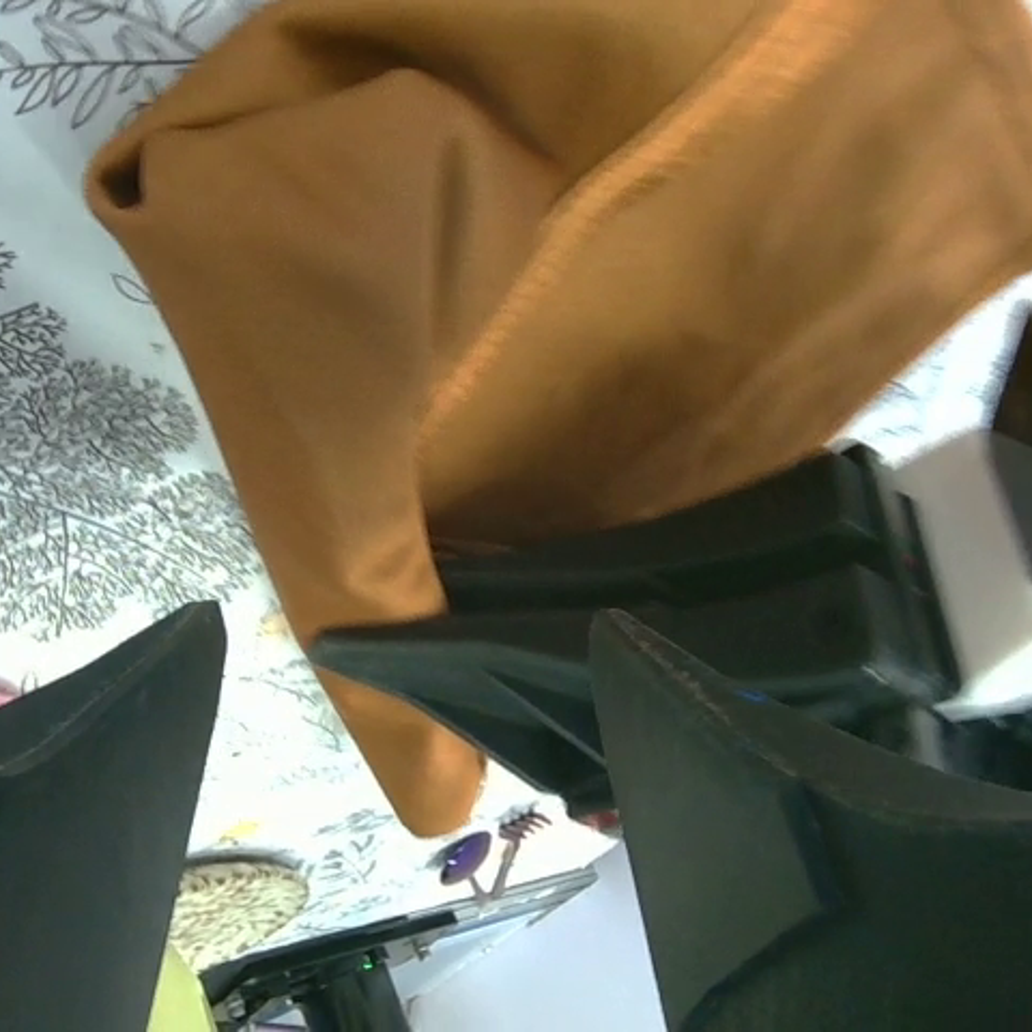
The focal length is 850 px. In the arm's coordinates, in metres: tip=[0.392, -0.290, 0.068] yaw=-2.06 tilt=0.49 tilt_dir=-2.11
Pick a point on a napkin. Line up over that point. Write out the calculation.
Napkin: pixel (600, 280)
Going straight down, the gripper lands at: (297, 452)
Gap right in the picture ≈ 0.070 m
Gap up in the picture ≈ 0.022 m
Picture right, in the arm's axes = (cos(yaw), sin(yaw)) = (cos(-2.06), sin(-2.06)) = (-0.470, -0.883)
Picture up, in the arm's axes = (-sin(yaw), cos(yaw)) = (0.883, -0.470)
Move = gap right · picture right + gap up · picture up = 0.070 · (-0.470, -0.883) + 0.022 · (0.883, -0.470) = (-0.013, -0.072) m
New position = tip + move = (0.392, -0.290) + (-0.013, -0.072) = (0.379, -0.362) m
Length of the move = √((-0.013)² + (-0.072)²) = 0.073 m
Already lined up (within 0.02 m)? 0.073 ≥ 0.02, so no
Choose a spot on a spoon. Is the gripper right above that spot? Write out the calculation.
Spoon: pixel (465, 858)
Going straight down, the gripper lands at: (297, 452)
Gap right in the picture ≈ 0.064 m
Gap up in the picture ≈ -0.380 m
Picture right, in the arm's axes = (cos(yaw), sin(yaw)) = (cos(-2.06), sin(-2.06)) = (-0.470, -0.883)
Picture up, in the arm's axes = (-sin(yaw), cos(yaw)) = (0.883, -0.470)
Move = gap right · picture right + gap up · picture up = 0.064 · (-0.470, -0.883) + (-0.380) · (0.883, -0.470) = (-0.366, 0.122) m
New position = tip + move = (0.392, -0.290) + (-0.366, 0.122) = (0.026, -0.168) m
Length of the move = √((-0.366)² + 0.122²) = 0.386 m
Lined up (within 0.02 m)? 0.386 ≥ 0.02, so no
